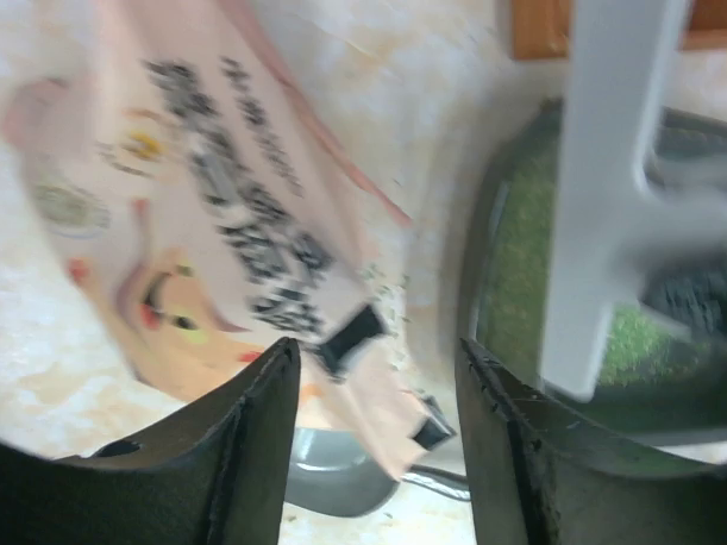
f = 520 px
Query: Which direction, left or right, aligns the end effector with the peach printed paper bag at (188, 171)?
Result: Left.
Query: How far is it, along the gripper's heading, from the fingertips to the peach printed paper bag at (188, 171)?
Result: 9.8 centimetres.
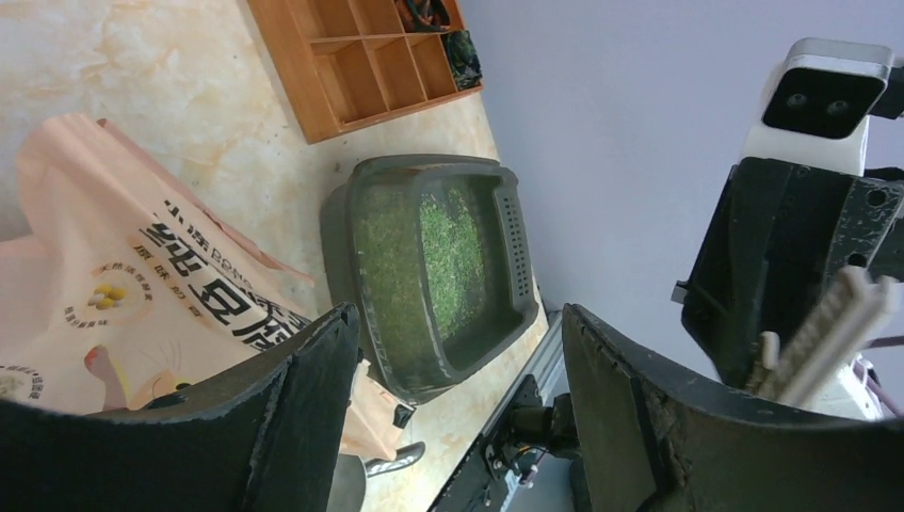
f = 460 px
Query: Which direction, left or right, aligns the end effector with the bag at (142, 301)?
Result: Left.
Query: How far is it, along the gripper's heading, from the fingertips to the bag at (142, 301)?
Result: 4.2 centimetres.
